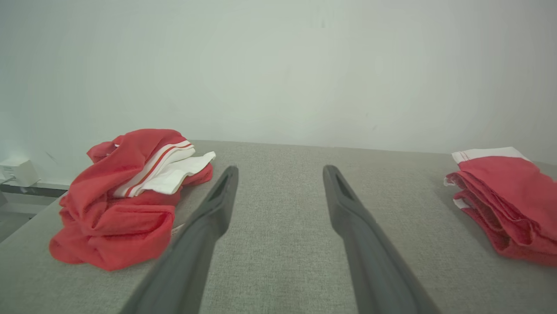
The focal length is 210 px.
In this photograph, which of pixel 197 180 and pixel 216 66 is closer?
pixel 197 180

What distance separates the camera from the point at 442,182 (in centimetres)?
34.2

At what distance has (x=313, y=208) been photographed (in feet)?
0.887

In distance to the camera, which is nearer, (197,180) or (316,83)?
(197,180)

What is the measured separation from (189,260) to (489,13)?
2.576 feet

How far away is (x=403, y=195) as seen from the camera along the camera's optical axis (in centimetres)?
30.2

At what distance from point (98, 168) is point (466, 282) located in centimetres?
38.4

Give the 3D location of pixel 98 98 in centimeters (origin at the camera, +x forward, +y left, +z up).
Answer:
(58.3, 52.1, 19.5)

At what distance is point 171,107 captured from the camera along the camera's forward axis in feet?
1.947

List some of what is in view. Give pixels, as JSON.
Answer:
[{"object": "small white box", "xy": [17, 172]}]

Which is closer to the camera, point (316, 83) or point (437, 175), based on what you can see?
point (437, 175)

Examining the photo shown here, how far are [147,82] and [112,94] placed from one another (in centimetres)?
11.7

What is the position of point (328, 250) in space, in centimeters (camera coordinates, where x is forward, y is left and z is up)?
(22.0, -5.2, -8.9)

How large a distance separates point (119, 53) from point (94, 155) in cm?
45.2

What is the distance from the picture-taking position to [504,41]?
49.5 cm

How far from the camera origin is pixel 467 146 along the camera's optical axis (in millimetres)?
623

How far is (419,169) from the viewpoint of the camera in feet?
1.250

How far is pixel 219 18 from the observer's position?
0.495 meters
